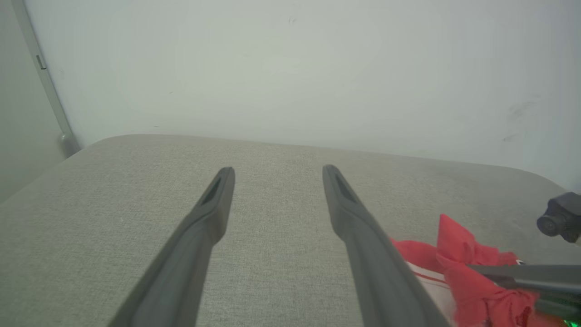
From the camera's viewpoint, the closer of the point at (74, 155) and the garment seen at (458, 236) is the garment seen at (458, 236).
